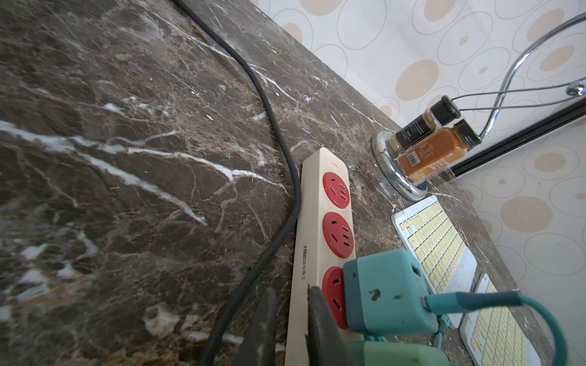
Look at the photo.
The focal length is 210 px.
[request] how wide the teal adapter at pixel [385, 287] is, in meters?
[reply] 0.049 meters
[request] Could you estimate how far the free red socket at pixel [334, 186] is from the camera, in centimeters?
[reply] 20.0 centimeters
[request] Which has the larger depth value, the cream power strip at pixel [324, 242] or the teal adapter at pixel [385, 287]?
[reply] the cream power strip
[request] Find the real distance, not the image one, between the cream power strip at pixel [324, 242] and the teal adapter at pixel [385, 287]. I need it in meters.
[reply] 0.049 meters
